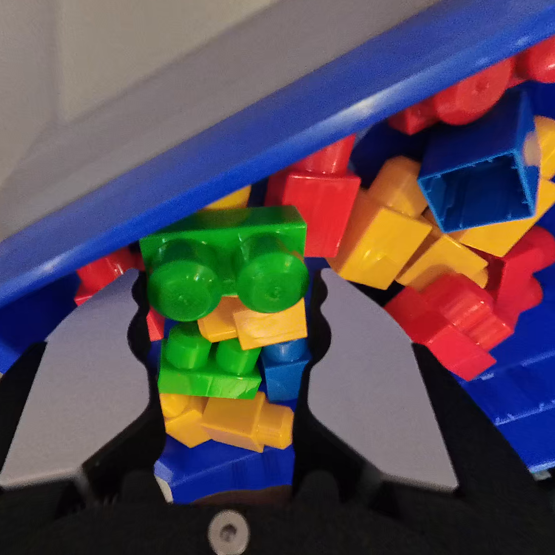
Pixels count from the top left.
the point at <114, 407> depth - 6.6cm.
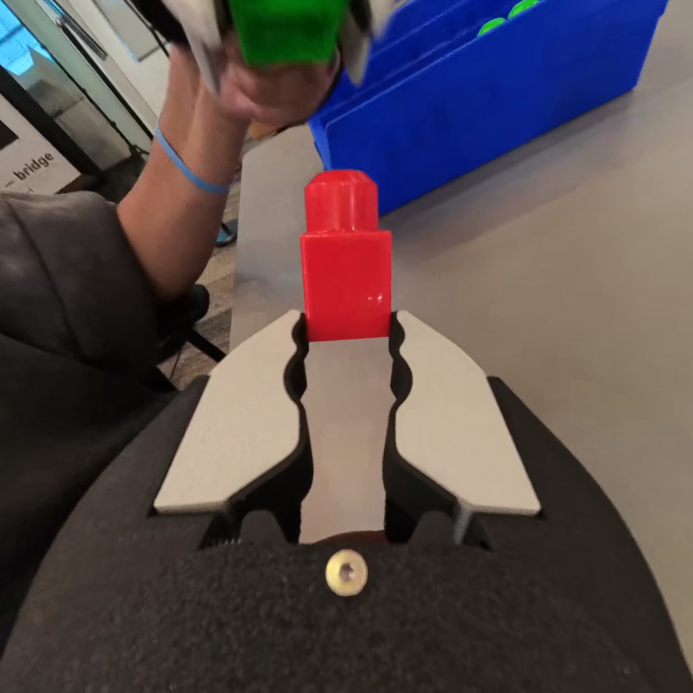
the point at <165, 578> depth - 5.0cm.
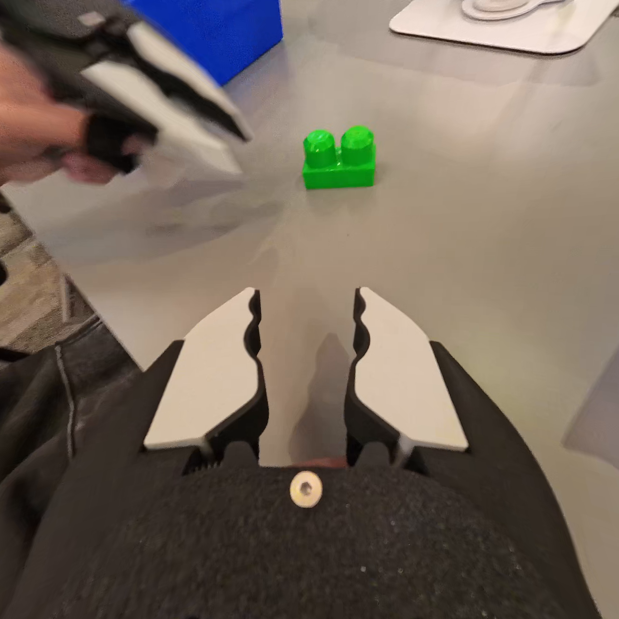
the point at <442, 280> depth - 18.7cm.
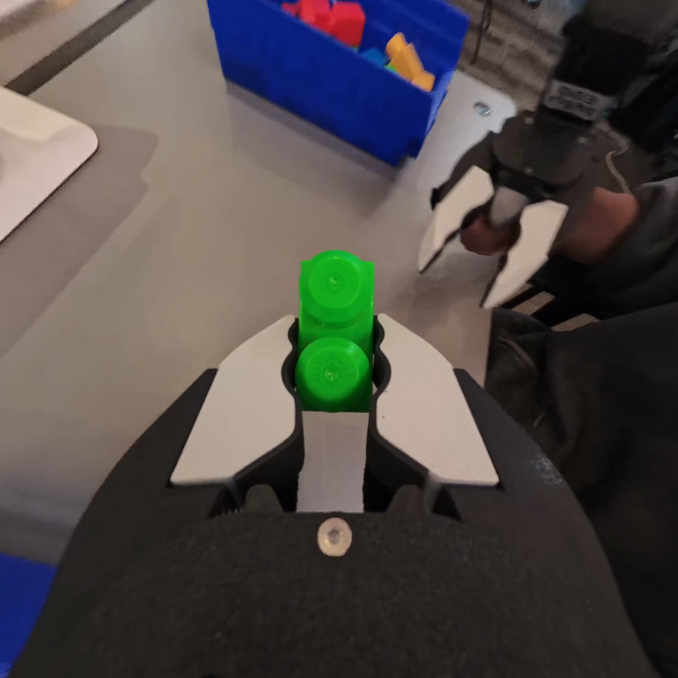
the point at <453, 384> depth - 8.7cm.
